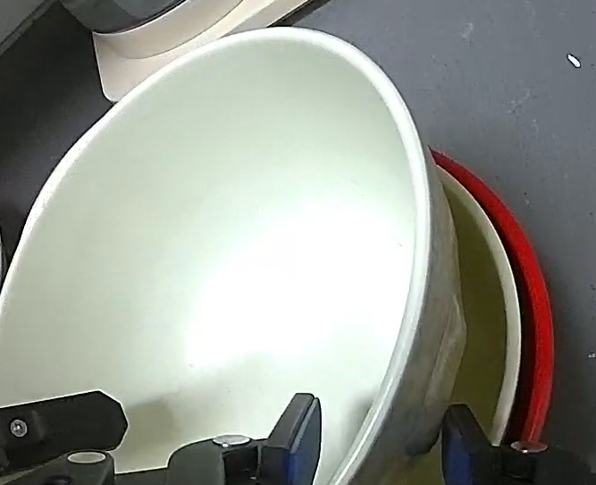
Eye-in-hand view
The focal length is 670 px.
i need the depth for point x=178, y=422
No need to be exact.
19 cm
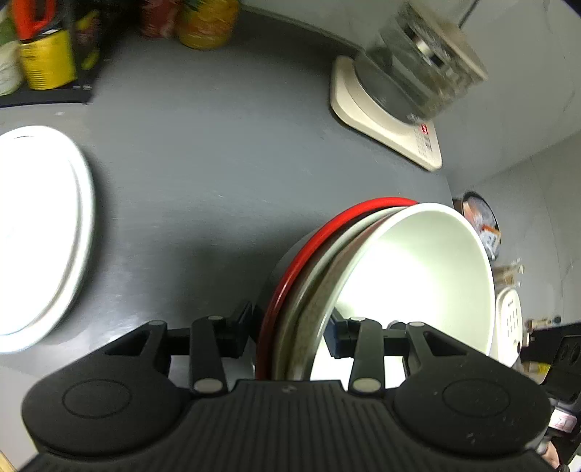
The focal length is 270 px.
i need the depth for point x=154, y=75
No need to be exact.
26 cm
